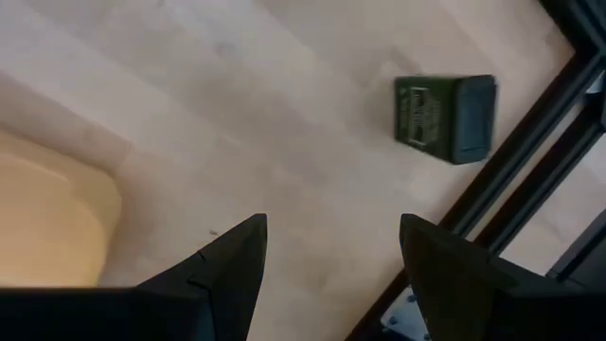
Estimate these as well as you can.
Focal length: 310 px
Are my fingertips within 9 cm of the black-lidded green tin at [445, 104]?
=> no
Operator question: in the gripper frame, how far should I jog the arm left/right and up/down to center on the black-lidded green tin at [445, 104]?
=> 8.3 cm to the right, 2.6 cm up
